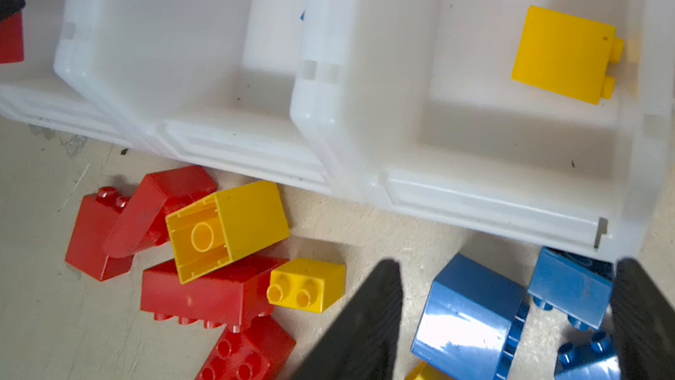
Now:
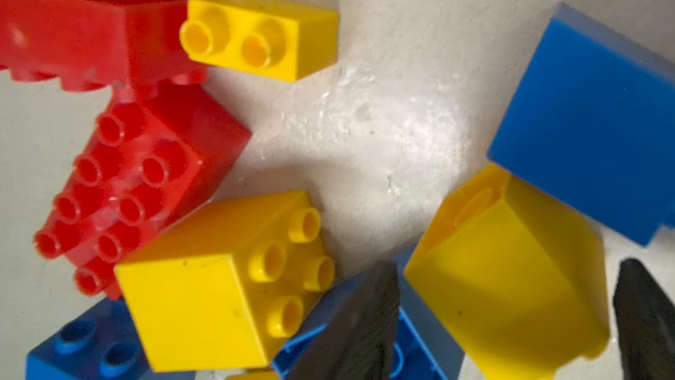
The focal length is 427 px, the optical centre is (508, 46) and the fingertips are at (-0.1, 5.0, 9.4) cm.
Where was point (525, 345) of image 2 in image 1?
out of view
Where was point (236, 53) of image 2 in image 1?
[293, 299]
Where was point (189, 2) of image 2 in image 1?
[271, 272]
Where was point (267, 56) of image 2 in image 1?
[309, 300]
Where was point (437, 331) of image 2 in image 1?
out of view
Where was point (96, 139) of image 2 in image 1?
[214, 355]
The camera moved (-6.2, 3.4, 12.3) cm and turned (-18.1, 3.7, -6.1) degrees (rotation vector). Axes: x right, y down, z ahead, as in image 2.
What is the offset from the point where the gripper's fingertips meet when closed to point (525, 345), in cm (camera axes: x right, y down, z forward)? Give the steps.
Same point in image 1: out of view, so can't triangulate
Estimated depth ≈ 10.2 cm
Right of the camera ≈ 0.4 cm
Down from the camera ≈ 6.7 cm
From the fingertips = (right, down, depth) − fingertips = (0.4, 6.7, 10.2) − (-0.1, 5.0, 9.4) = (0.5, 1.7, 0.8) cm
Would the fingertips close on that exact spot? no
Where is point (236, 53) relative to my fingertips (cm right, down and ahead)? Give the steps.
Same point in image 1: (293, 299)
Lens distortion: small, but non-square pixels can throw off triangulation
Estimated depth ≈ 10.8 cm
Right of the camera = (x − centre x) × depth ÷ focal length = (236 − 508) × 10.8 ÷ 427 = -6.9 cm
Down from the camera = (y − centre y) × depth ÷ focal length = (53 − 46) × 10.8 ÷ 427 = 0.2 cm
From the fingertips = (right, down, depth) − fingertips = (-6.9, 0.2, 10.8) − (-0.1, 5.0, 9.4) = (-6.8, -4.8, 1.4) cm
Would the fingertips close on that exact spot? no
